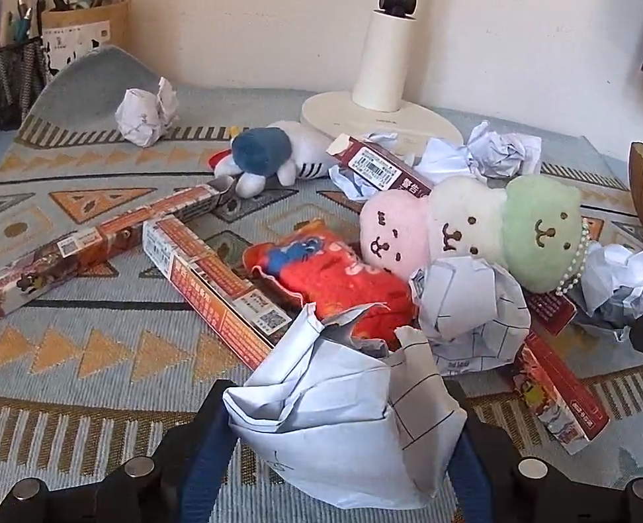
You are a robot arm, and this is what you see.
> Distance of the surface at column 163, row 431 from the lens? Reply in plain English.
From where the picture was taken, the surface at column 163, row 431 is about 0.140 m away.
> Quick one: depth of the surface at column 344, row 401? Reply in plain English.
The distance between the lens and the surface at column 344, row 401 is 0.087 m.
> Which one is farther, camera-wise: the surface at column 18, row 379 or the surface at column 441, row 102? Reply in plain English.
Of the surface at column 18, row 379 and the surface at column 441, row 102, the camera is farther from the surface at column 441, row 102.
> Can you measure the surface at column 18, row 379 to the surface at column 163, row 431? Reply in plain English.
Taking depth into account, the surface at column 18, row 379 and the surface at column 163, row 431 are 0.078 m apart.
